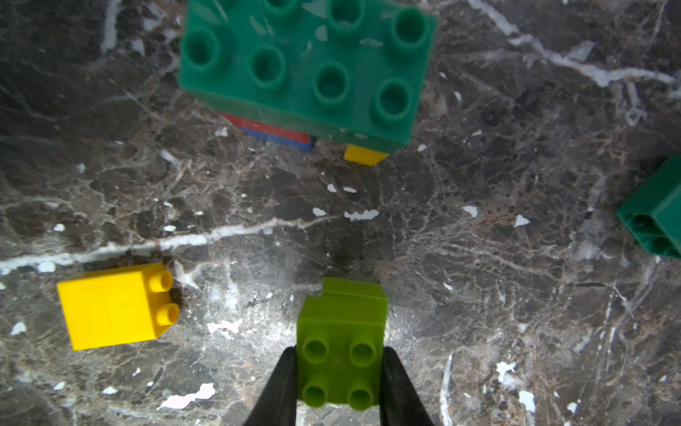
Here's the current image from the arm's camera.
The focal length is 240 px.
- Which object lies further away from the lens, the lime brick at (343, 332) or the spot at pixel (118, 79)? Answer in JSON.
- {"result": "spot at pixel (118, 79)"}
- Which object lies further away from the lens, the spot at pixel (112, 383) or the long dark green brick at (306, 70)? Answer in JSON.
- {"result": "spot at pixel (112, 383)"}
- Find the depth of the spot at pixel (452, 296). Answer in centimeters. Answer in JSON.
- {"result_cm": 13.2}
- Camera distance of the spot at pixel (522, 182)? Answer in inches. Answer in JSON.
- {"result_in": 5.0}
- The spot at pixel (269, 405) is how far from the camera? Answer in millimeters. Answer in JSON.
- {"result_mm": 65}
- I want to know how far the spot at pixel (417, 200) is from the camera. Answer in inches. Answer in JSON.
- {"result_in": 5.0}
